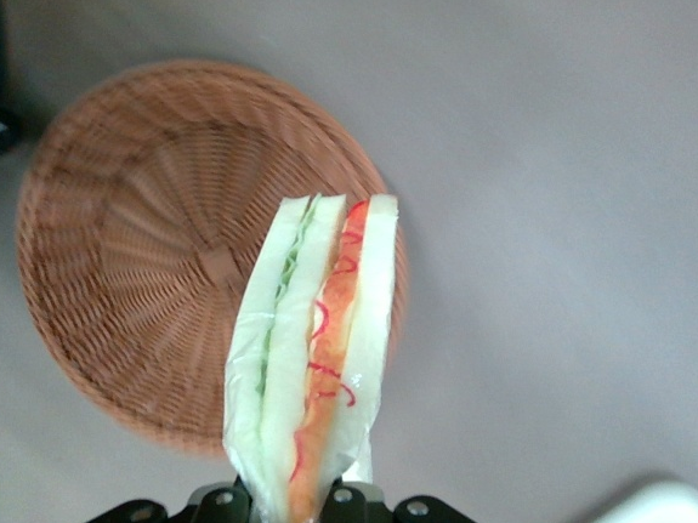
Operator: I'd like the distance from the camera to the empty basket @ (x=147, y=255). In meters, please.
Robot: Measured from the camera, the empty basket @ (x=147, y=255) is 0.381 m away.
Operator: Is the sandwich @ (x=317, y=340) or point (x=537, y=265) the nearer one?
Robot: Of the sandwich @ (x=317, y=340) and point (x=537, y=265), nearest the camera position is the sandwich @ (x=317, y=340).
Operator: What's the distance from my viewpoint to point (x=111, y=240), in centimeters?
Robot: The distance between the lens and point (x=111, y=240) is 37.5 cm.
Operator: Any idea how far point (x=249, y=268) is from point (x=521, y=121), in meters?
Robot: Taking depth into account, point (x=249, y=268) and point (x=521, y=121) are 0.232 m apart.
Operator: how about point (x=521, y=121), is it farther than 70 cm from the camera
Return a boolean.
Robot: false
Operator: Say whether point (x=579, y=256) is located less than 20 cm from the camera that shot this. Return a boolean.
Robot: false
